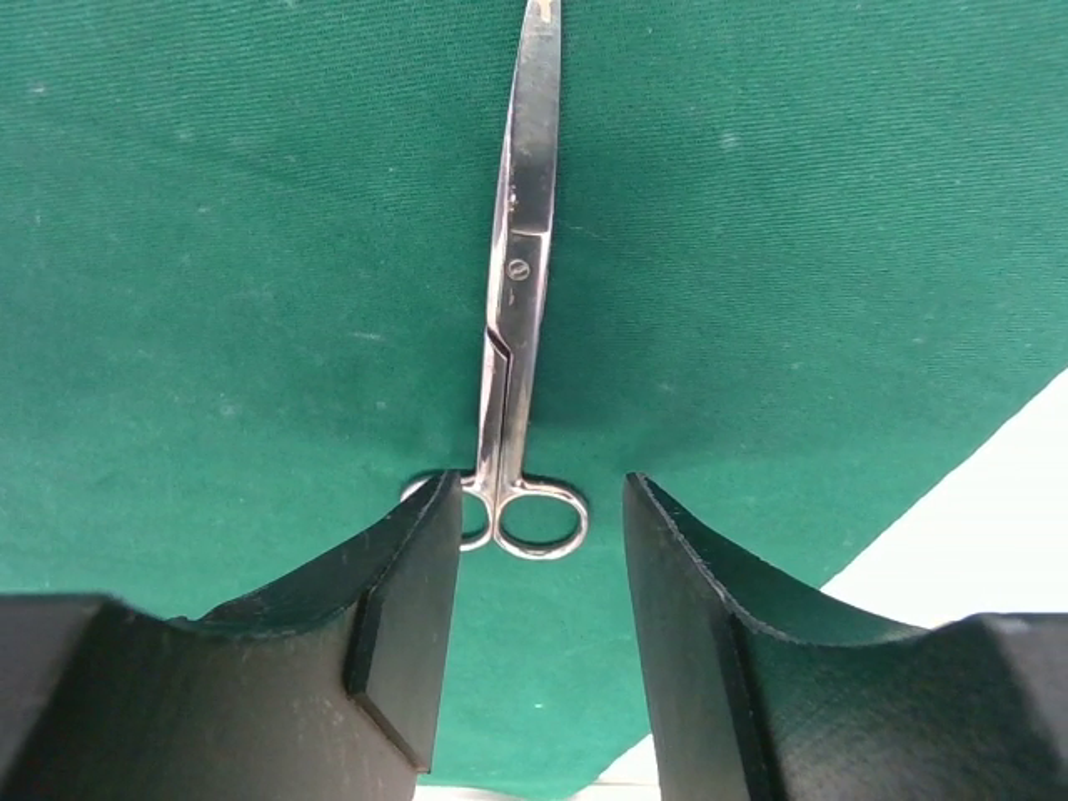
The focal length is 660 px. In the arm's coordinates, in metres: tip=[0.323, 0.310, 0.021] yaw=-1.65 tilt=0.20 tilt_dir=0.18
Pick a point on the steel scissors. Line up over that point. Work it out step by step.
Steel scissors: at (498, 483)
Spot straight below the gripper: (543, 456)
Gap right in the image ~ -0.011 m
Gap up in the image ~ -0.009 m
Image right, in the arm's axes = (cos(yaw), sin(yaw)) = (cos(-1.65), sin(-1.65)) = (-0.079, -0.997)
Image up, in the arm's axes = (-sin(yaw), cos(yaw)) = (0.997, -0.079)
Move = gap right * image right + gap up * image up = -0.011 * (-0.079, -0.997) + (-0.009) * (0.997, -0.079) = (-0.008, 0.012) m
New position = tip + move = (0.323, 0.310) + (-0.008, 0.012) = (0.315, 0.322) m
Distance to move = sqrt((-0.008)**2 + 0.012**2) = 0.014 m
Lined up before the move (within 0.02 m)? 0.014 < 0.02, so yes
